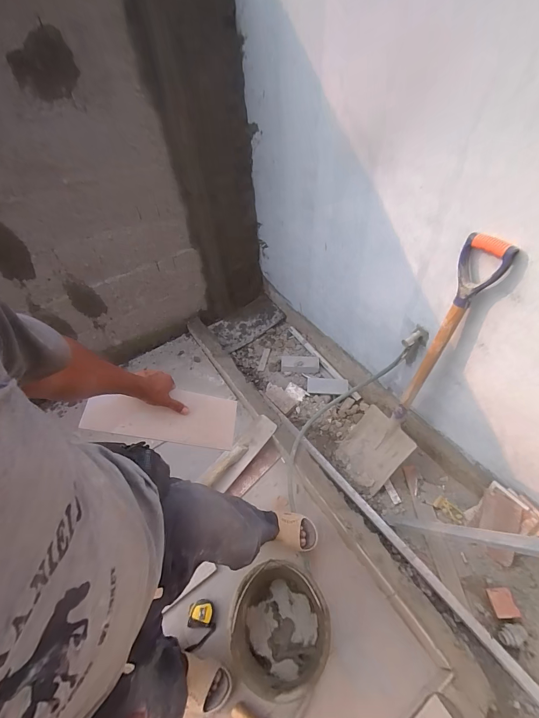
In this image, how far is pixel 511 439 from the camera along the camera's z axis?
94.7 centimetres

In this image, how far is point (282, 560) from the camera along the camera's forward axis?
37.78 inches

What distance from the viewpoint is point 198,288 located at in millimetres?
1636

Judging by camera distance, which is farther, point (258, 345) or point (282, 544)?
point (258, 345)

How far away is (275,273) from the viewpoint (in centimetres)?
173.0

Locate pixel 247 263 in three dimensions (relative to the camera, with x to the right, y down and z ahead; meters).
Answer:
(-0.130, -0.560, 1.821)

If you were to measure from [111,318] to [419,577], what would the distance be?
162.7 centimetres

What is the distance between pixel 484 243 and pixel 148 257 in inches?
49.19

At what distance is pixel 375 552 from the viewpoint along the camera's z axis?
1017 mm

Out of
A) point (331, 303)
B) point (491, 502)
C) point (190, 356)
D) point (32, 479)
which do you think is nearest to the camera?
point (32, 479)

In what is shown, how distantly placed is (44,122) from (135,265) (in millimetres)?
538

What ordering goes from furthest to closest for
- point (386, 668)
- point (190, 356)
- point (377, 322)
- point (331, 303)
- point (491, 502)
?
point (190, 356) > point (331, 303) > point (377, 322) > point (491, 502) > point (386, 668)

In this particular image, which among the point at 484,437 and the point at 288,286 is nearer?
the point at 484,437

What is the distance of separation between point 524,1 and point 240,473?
4.622ft

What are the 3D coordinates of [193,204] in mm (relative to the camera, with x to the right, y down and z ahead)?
(-339, -688, 1389)

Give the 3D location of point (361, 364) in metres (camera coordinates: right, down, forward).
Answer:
(0.455, 0.025, 1.540)

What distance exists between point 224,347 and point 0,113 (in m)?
1.192

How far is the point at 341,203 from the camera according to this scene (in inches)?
47.40

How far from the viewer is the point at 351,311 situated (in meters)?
1.458

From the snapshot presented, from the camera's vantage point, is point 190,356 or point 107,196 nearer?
point 107,196

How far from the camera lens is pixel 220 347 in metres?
1.661

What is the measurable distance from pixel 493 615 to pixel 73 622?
1.286 meters

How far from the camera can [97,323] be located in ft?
4.836
